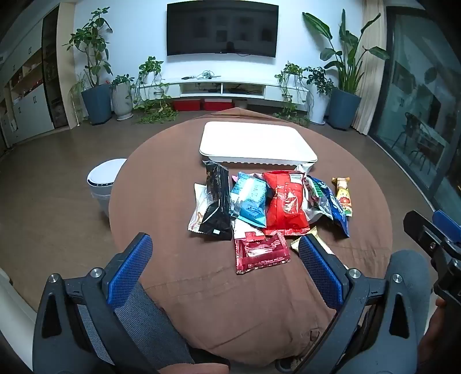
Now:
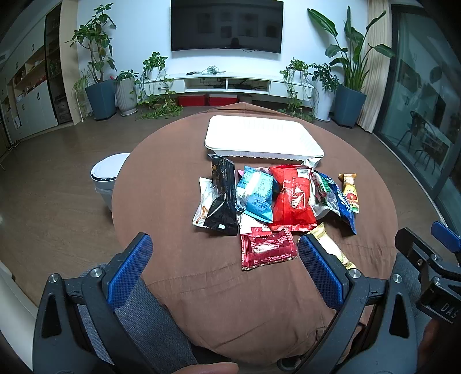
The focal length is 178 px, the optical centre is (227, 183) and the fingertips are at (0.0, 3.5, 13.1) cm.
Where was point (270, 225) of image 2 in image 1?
[263, 230]
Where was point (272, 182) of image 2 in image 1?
[265, 188]
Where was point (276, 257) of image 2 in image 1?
[270, 261]
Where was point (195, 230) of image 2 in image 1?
[191, 235]
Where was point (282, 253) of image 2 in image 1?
[275, 257]
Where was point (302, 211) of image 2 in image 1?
[295, 215]
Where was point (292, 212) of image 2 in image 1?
[285, 217]
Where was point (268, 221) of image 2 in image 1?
[262, 226]
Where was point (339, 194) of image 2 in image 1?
[332, 199]
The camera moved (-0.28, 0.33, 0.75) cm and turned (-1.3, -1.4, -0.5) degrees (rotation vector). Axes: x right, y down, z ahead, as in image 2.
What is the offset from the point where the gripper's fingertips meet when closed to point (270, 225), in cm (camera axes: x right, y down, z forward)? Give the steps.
In image 1: (263, 230)
Lens distortion: small
Corrected for the turn = (263, 230) rotated by (1.3, 1.4, 0.5) degrees = (267, 226)
Parallax in x = 267 - 270 = -3 px, too small to triangulate
Estimated depth ≈ 26.2 cm
Right of the camera ≈ 6.6 cm
Down from the camera ≈ 6.5 cm
From the fingertips = (right, down, depth) - fingertips = (6.6, 6.5, 26.2) - (0.0, 3.5, 13.1) = (6.6, 3.0, 13.1) cm
Would the fingertips close on that exact spot? no
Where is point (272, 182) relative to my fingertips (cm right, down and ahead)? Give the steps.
In image 1: (265, 188)
Lens distortion: small
Corrected for the turn = (265, 188) rotated by (1.3, 1.4, 0.5) degrees = (270, 184)
Parallax in x = 270 - 272 = -2 px, too small to triangulate
Estimated depth ≈ 28.6 cm
Right of the camera = (x - centre x) × depth / focal length = (272 - 227) × 28.6 / 178 = 7.2 cm
Down from the camera = (y - centre y) × depth / focal length = (182 - 183) × 28.6 / 178 = -0.2 cm
From the fingertips = (right, down, depth) - fingertips = (7.2, -0.2, 28.6) - (0.0, 3.5, 13.1) = (7.2, -3.7, 15.5) cm
Would the fingertips close on that exact spot? no
